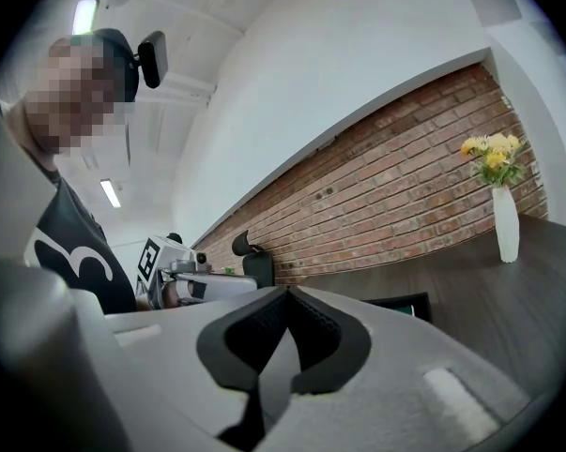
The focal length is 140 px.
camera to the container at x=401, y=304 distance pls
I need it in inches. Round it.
The container at x=401, y=304 sits about 9 in away.
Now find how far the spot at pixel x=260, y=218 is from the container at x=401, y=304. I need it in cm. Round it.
They're about 99 cm apart.
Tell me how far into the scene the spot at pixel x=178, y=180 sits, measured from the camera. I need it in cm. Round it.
Its depth is about 233 cm.
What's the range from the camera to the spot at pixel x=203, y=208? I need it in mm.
Roughly 1543 mm.
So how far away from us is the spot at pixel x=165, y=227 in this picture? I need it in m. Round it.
It's 3.20 m away.
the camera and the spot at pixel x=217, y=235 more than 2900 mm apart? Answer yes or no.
No.
